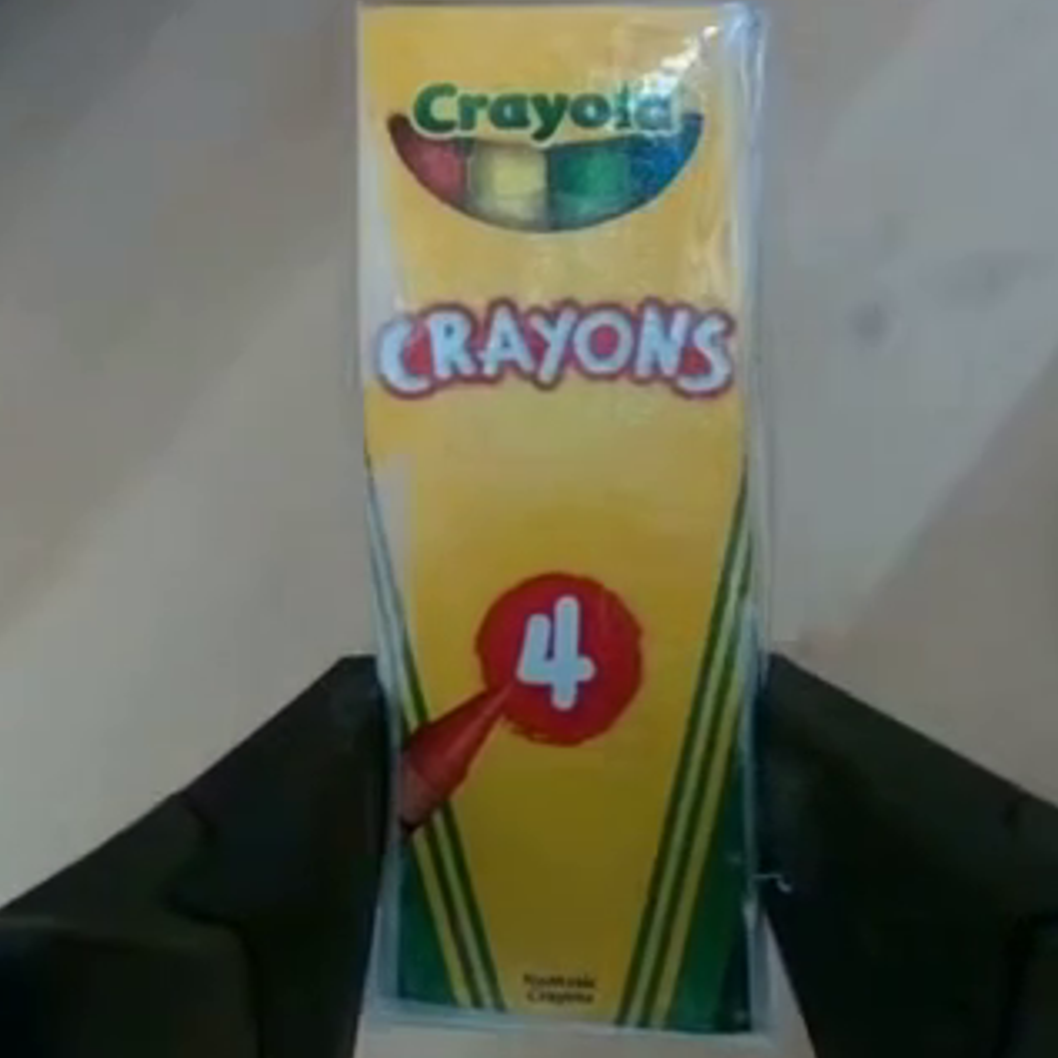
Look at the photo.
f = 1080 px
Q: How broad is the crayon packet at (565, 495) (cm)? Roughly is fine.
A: Around 4 centimetres across.
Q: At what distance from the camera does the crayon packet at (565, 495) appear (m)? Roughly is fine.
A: The depth is 0.10 metres.
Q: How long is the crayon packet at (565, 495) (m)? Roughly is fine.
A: My estimate is 0.10 metres.
